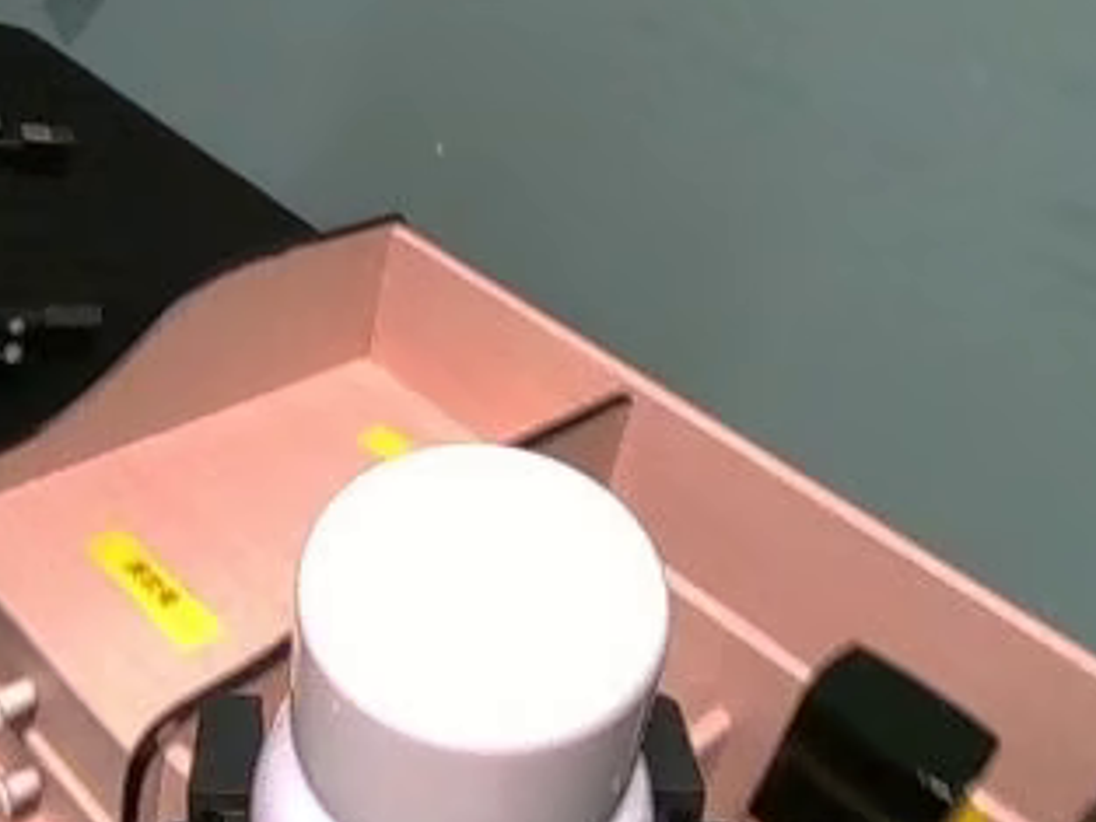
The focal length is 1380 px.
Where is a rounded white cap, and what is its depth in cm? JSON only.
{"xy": [481, 589], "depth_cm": 12.5}
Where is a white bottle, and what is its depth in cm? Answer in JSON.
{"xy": [449, 788], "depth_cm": 11.6}
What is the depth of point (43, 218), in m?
0.72
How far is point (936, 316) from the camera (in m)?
0.51
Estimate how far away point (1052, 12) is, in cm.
45.4
